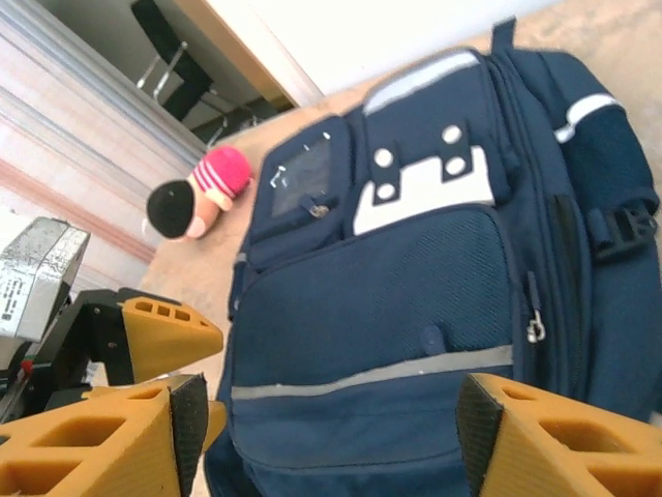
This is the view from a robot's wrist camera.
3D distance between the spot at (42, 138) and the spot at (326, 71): 49.9cm
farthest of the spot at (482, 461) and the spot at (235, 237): the spot at (235, 237)
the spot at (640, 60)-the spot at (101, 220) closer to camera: the spot at (640, 60)
